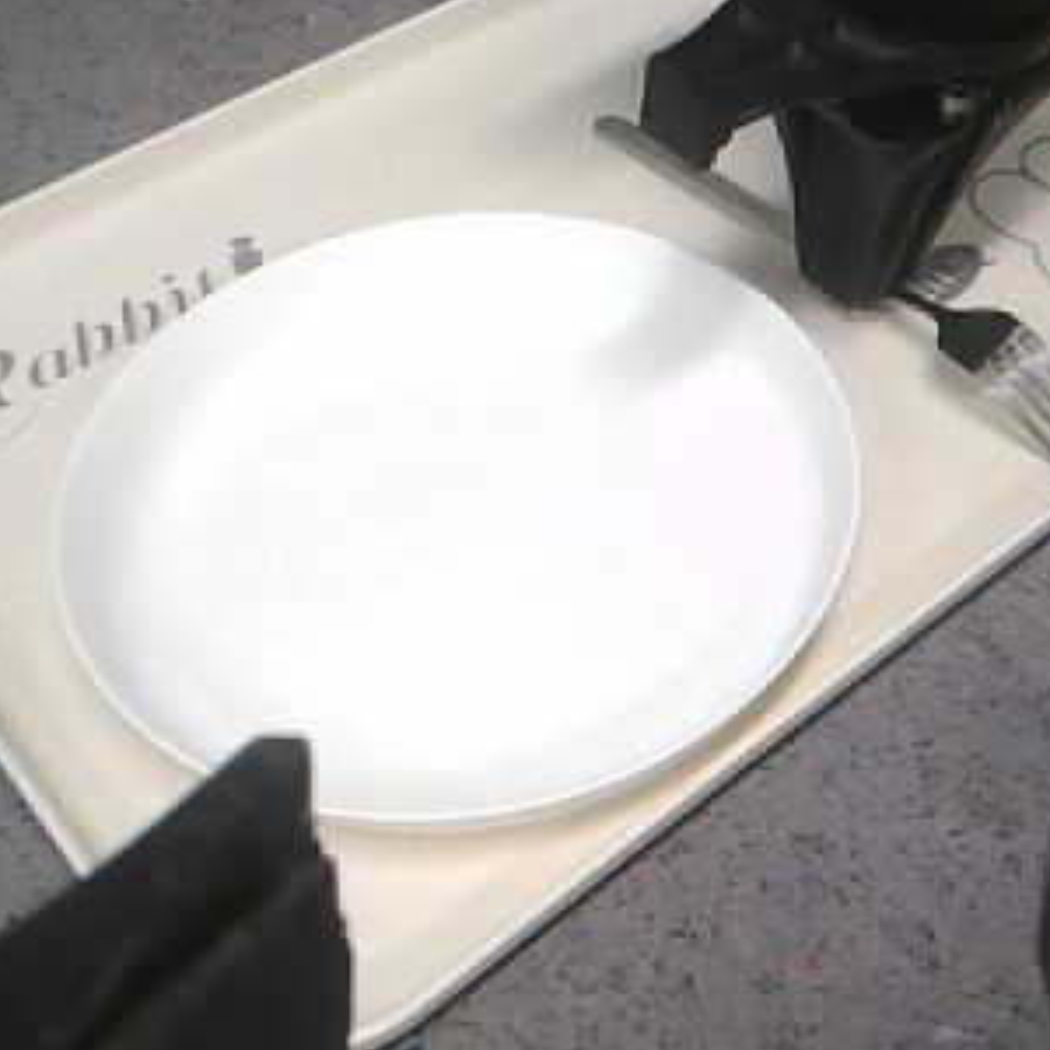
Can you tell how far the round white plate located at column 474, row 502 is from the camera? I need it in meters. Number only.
0.411
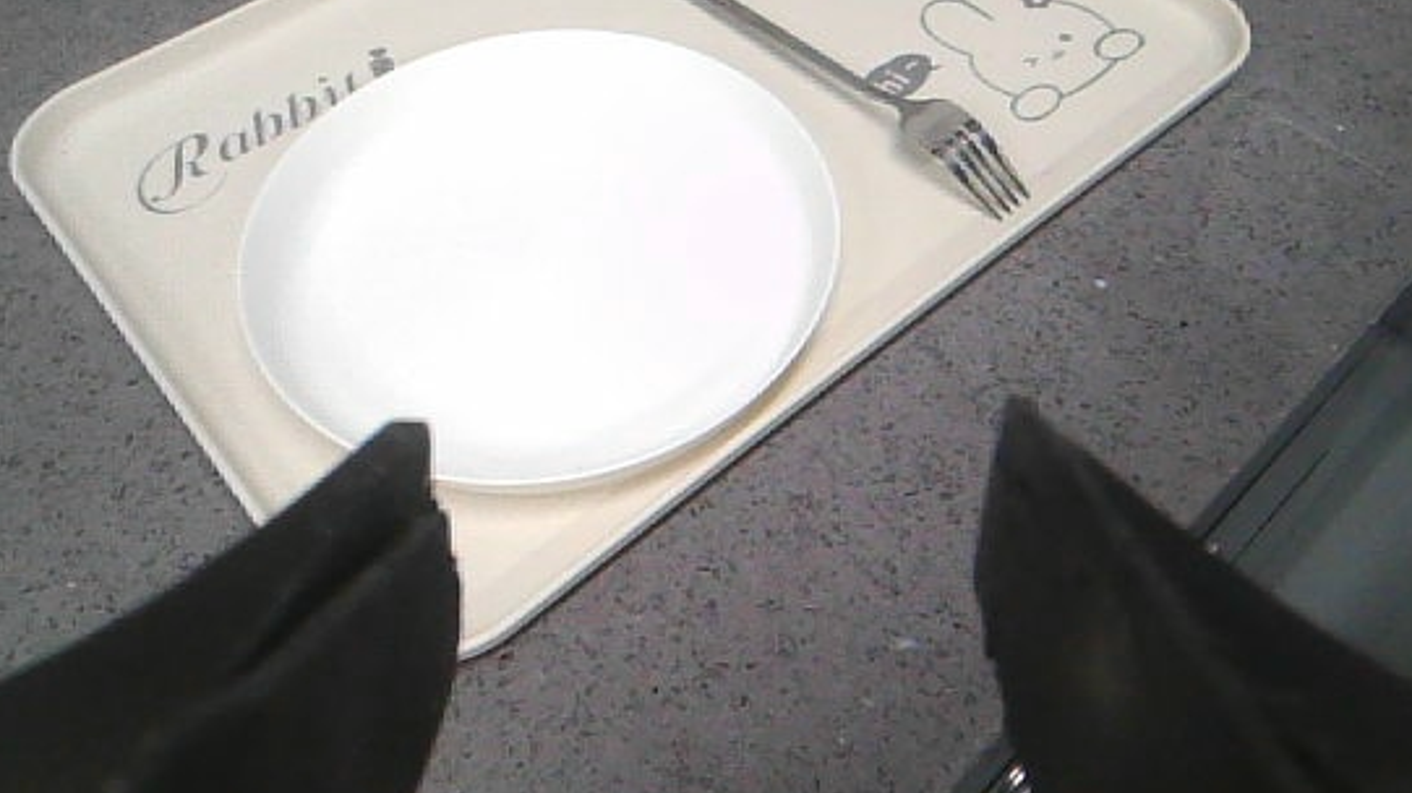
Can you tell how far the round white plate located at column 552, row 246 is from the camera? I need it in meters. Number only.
0.411
